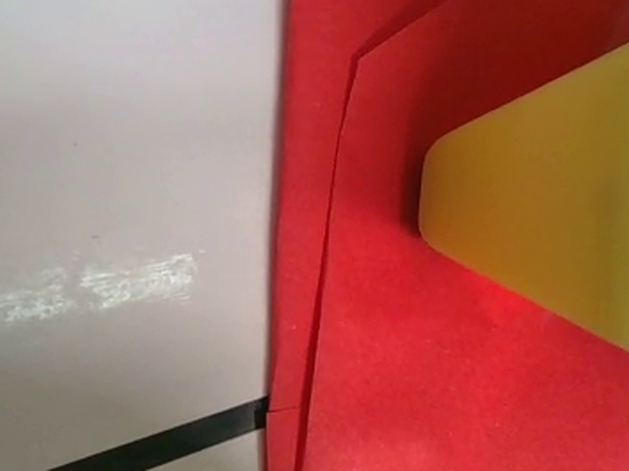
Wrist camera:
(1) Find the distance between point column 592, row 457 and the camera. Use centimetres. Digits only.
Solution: 13.5
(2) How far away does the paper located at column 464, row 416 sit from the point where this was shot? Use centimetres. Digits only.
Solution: 11.4
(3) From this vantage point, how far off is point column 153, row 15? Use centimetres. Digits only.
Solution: 8.7
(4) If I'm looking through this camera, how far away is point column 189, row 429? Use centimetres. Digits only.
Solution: 8.5
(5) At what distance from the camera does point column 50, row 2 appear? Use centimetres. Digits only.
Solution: 7.9
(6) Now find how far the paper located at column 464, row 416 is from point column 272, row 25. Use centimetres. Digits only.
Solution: 6.7
